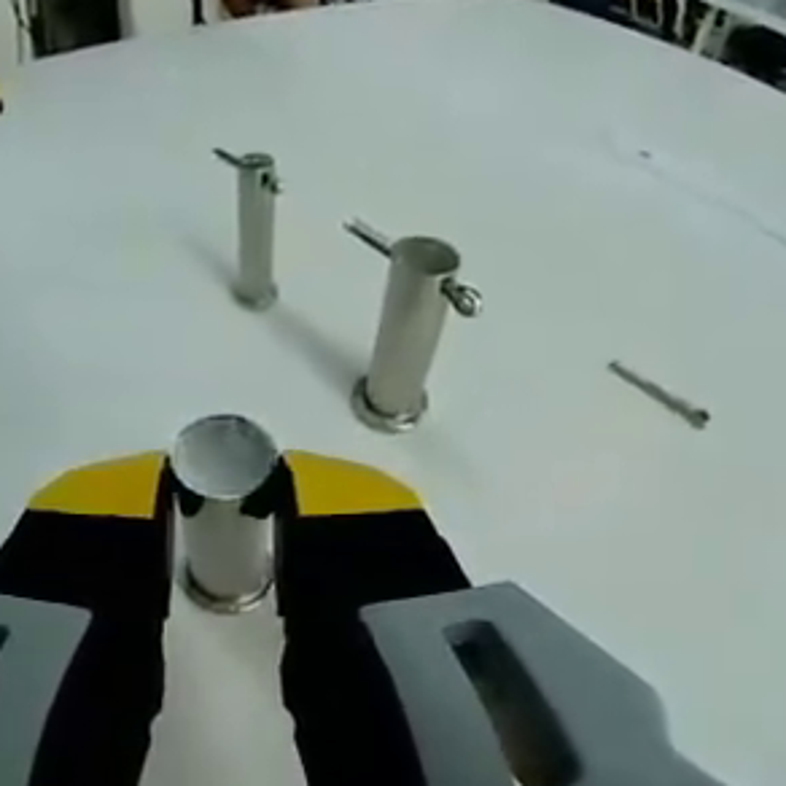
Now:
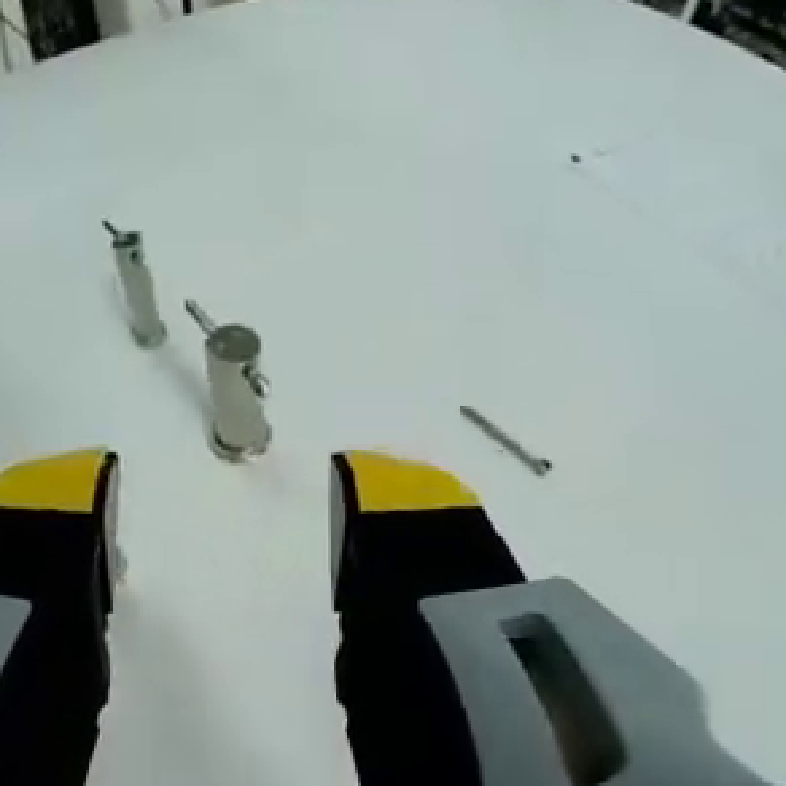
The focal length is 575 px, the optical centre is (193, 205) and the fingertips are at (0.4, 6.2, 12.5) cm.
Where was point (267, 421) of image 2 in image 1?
[422, 386]
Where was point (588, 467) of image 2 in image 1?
[733, 417]
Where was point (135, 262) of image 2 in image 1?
[266, 189]
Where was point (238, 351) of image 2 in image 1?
[433, 263]
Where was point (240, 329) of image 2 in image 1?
[432, 242]
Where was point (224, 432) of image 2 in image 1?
[377, 392]
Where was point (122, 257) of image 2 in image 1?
[248, 180]
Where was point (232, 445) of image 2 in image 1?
[384, 410]
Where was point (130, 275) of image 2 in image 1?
[252, 209]
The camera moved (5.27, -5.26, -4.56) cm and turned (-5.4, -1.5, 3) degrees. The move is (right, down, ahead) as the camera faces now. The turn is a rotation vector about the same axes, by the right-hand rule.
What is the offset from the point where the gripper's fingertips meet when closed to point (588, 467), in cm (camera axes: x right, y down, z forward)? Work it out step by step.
Match in image 1: (733, 417)
Lens distortion: too large to triangulate
Estimated depth ≈ 18.7 cm
Right of the camera ≈ 17.1 cm
Down from the camera ≈ 11.3 cm
Offset = (right, down, depth) - fingertips = (17.1, 11.3, 18.7) - (0.4, 6.2, 12.5) = (16.7, 5.1, 6.2) cm
Would closing now pinch that exact spot? no
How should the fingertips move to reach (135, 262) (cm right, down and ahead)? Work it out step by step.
Match in image 1: (266, 189)
Lens distortion: small
Corrected for the turn = (266, 189) rotated by (5.4, 1.5, -3) degrees = (280, 130)
Parallax in x = 280 - 135 = 145 px
Pixels from centre = 280 - 193 = 87 px
Depth = (focal length × move right - pixels from centre × move ahead) / parallax = (575 × 5.27 - 87 × (-4.56)) / 145 = (3030.25 - (-396.72)) / 145 = 3426.97 / 145 = 23.6 cm
Right of the camera = (x - centre x) × depth / focal length = (135 - 193) × 23.6 / 575 = -2.4 cm
Down from the camera = (y - centre y) × depth / focal length = (262 - 205) × 23.6 / 575 = 2.3 cm
Offset = (right, down, depth) - fingertips = (-2.4, 2.3, 23.6) - (0.4, 6.2, 12.5) = (-2.8, -3.9, 11.1) cm
Would closing now pinch that exact spot? no
